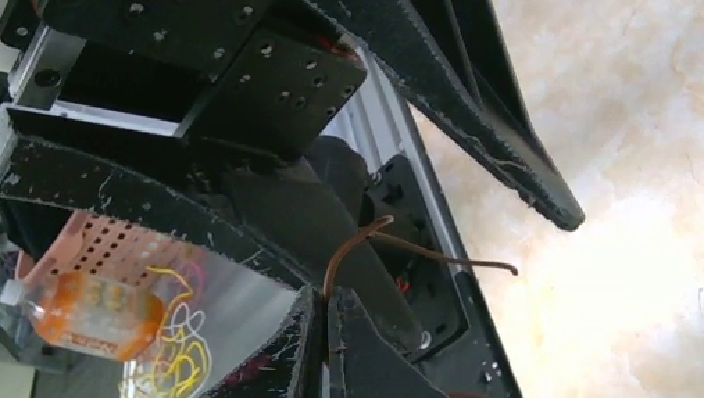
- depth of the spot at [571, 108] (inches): 17.6
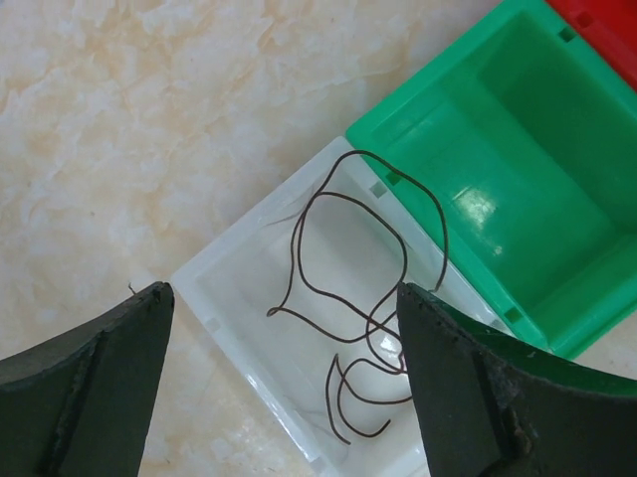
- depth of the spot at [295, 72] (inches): 12.2
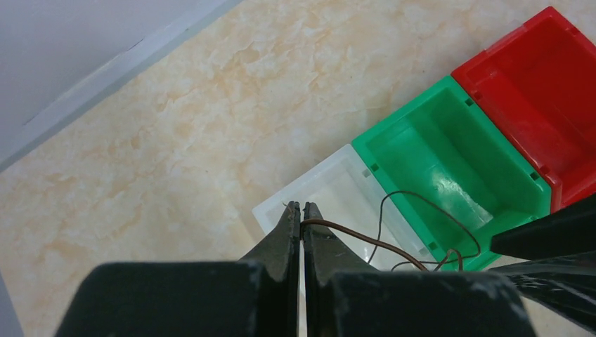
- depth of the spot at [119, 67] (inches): 17.6
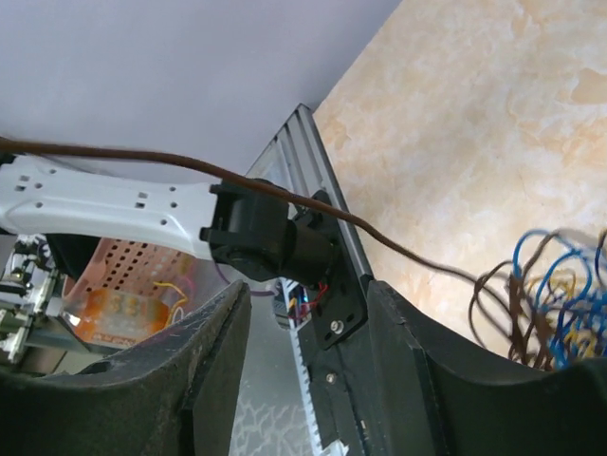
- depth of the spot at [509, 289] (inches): 11.7
